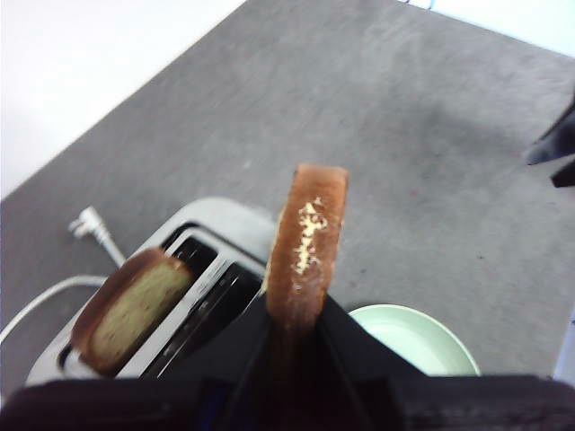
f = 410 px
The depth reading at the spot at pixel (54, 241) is 60 centimeters.
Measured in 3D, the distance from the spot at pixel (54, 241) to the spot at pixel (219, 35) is 52 centimeters.
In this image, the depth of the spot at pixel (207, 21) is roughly 85 centimeters.
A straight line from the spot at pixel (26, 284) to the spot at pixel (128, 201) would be 18 centimeters long.
